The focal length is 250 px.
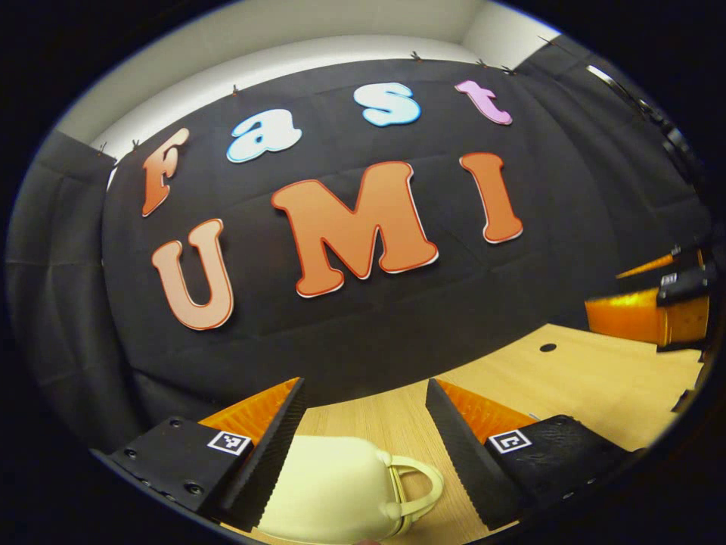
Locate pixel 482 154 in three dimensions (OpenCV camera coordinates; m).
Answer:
(0.396, -0.448, 0.636)

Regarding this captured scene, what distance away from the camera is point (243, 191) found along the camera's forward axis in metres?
0.585

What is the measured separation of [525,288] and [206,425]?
873 mm

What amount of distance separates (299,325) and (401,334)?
28.8 centimetres

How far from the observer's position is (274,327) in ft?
2.044

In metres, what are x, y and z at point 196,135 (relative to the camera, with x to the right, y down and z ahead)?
(-0.568, -0.529, 0.537)

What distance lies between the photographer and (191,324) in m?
0.590

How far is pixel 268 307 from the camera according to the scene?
24.29 inches

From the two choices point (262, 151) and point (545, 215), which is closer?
point (262, 151)

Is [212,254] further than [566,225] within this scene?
No

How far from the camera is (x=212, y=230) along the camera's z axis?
1.903 ft

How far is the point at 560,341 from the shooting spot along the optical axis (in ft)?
1.685

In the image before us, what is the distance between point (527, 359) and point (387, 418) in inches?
16.94

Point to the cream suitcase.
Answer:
[328, 484]

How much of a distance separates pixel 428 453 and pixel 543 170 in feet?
3.600

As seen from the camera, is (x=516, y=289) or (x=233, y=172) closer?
(x=233, y=172)

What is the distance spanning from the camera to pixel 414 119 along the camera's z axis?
2.036 feet

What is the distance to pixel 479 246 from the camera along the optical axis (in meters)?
0.649
